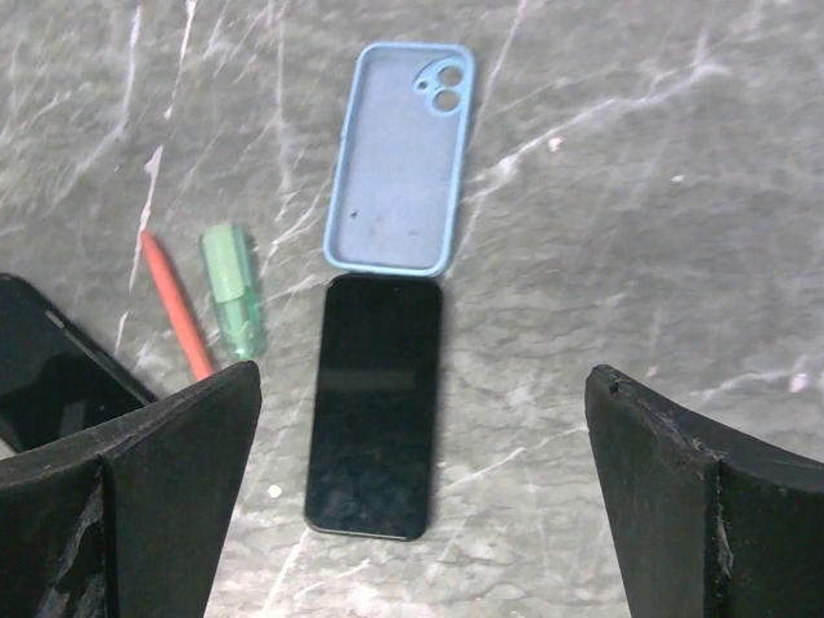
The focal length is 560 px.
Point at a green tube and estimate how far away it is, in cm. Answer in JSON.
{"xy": [234, 299], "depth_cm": 33.3}
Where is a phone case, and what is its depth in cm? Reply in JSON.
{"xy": [404, 125], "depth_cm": 35.5}
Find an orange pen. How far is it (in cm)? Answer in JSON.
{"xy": [182, 321], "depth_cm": 33.6}
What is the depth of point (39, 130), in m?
0.38
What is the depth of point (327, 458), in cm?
31.5
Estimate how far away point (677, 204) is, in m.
0.33
